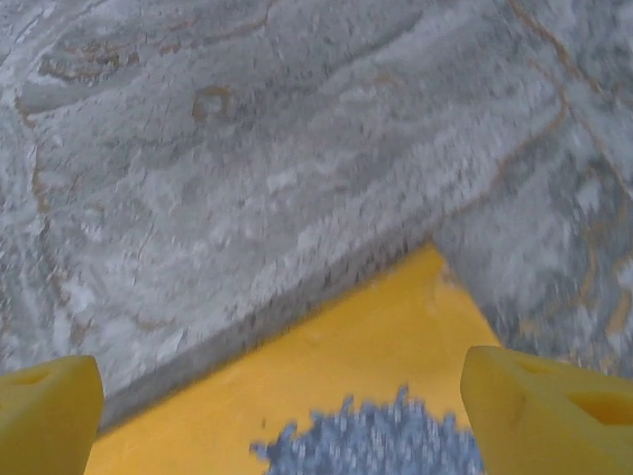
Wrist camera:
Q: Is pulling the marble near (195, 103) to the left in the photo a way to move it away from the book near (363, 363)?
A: yes
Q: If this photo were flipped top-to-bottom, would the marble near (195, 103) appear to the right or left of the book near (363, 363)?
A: left
